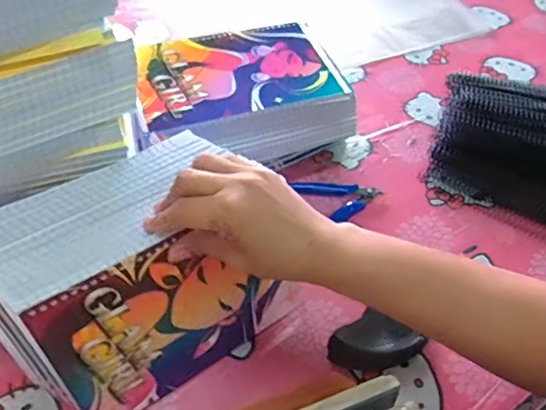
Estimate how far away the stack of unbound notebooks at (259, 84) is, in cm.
59.4
